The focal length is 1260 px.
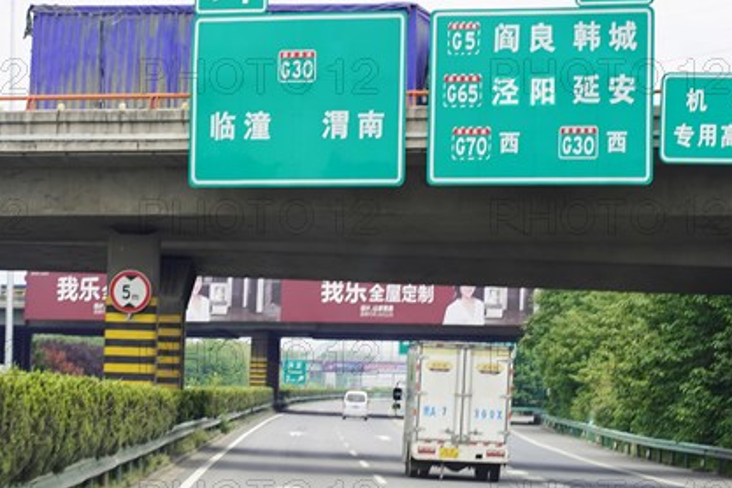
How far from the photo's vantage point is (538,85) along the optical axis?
78.7ft

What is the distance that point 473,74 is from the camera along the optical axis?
24.2m

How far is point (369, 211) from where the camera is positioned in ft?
85.5

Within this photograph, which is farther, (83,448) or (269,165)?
(269,165)

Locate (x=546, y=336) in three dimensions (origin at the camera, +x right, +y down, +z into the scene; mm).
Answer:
(9765, 4987, 68546)

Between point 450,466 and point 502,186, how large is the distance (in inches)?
237

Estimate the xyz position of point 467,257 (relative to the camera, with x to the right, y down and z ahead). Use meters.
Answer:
(2.52, 0.33, 31.36)

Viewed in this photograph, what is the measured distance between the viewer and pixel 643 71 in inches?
948

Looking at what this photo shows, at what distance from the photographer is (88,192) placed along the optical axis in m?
26.8

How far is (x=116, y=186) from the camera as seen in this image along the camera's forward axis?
87.9 ft

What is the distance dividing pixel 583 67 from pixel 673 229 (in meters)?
4.18

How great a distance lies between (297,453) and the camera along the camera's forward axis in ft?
111

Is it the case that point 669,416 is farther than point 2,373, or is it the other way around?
point 669,416

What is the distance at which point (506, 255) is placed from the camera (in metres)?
30.4

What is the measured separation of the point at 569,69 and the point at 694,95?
234 cm

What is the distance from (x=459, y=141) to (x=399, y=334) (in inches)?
2034

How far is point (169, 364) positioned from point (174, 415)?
8.05m

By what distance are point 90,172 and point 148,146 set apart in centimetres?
224

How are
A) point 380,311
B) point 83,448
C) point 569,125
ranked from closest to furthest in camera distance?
1. point 83,448
2. point 569,125
3. point 380,311

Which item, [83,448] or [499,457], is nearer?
[83,448]

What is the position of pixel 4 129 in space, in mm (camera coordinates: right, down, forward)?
(-7368, -2346, 25431)

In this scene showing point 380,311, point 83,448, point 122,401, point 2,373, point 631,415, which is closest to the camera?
point 2,373

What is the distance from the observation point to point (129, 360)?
2965 centimetres
